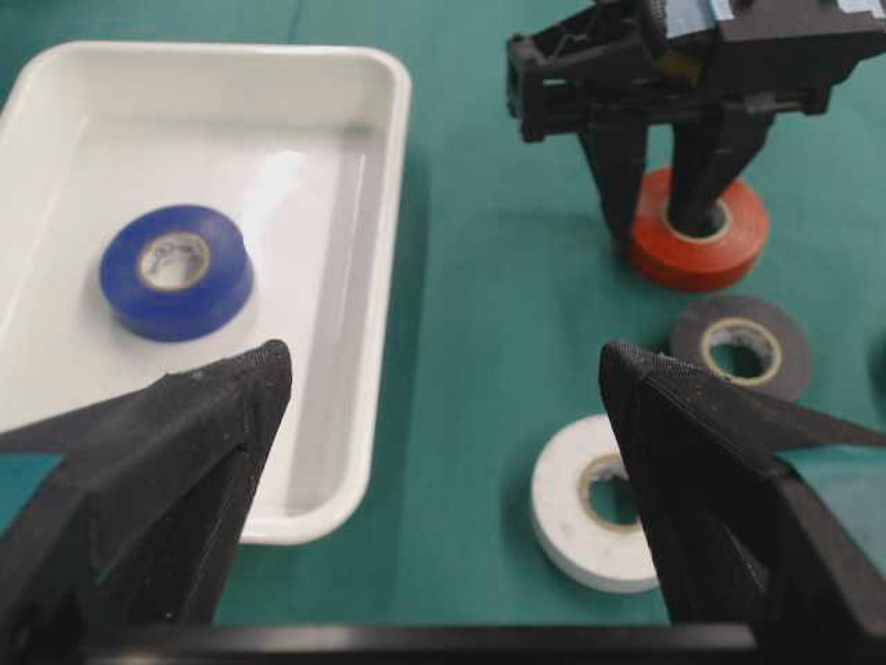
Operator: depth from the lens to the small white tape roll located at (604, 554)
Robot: Maybe 14.6 in.
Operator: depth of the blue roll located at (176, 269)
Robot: Maybe 18.3 in.
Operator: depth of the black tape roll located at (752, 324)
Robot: Maybe 17.0 in.
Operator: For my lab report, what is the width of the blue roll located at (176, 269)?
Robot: 2.9 in
